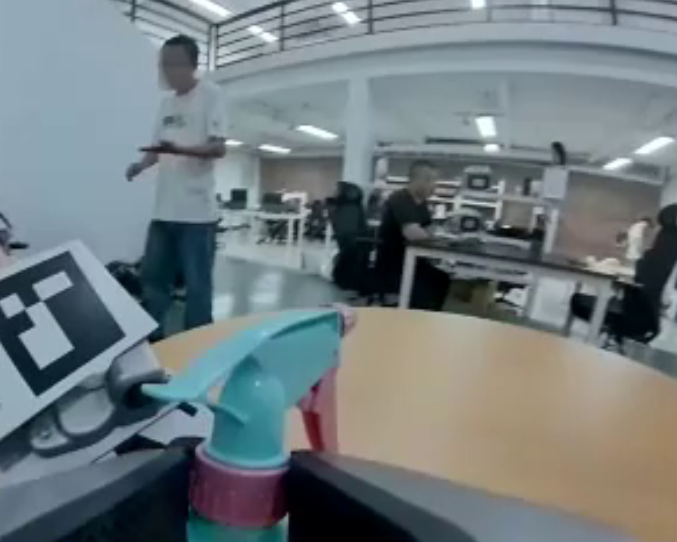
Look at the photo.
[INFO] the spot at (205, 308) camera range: 1.7 meters
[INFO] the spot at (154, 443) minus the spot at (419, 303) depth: -2.2 meters
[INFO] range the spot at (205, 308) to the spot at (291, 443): 1.6 meters
